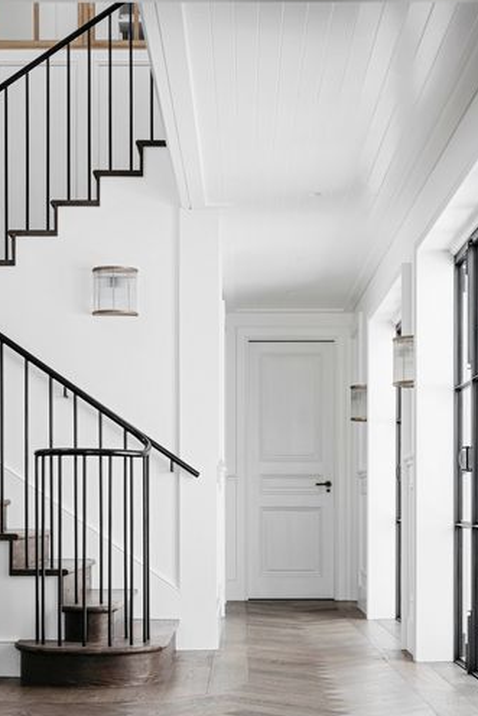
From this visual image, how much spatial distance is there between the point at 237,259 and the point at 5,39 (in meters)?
2.25

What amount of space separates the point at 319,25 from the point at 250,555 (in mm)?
7306

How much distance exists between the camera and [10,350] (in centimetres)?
692

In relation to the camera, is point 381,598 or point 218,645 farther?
point 381,598

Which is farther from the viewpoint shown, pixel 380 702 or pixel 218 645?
pixel 218 645

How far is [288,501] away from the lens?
1127cm

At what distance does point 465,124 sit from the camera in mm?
5137

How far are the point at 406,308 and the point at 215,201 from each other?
122 centimetres

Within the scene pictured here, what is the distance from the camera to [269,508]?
36.9 feet

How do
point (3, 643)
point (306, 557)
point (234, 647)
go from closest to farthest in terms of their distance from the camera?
point (3, 643) → point (234, 647) → point (306, 557)

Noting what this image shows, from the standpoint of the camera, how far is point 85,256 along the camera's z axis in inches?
280

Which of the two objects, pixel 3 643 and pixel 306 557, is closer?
pixel 3 643

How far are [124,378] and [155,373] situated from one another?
175 mm

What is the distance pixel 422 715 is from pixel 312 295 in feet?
19.2

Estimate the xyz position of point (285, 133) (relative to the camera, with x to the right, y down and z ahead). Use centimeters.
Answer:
(21, -104, 580)

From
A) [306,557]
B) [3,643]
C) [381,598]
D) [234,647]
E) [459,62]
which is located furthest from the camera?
[306,557]

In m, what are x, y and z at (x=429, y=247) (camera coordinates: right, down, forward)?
(0.97, -0.56, 6.38)

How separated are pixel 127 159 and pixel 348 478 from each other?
4.21 m

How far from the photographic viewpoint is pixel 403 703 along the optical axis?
5.23 meters

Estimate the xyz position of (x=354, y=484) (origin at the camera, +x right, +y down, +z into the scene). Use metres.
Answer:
(1.01, 1.11, 11.00)

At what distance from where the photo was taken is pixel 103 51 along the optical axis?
8260 mm

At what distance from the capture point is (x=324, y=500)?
1125 cm

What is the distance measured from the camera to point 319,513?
1125 cm
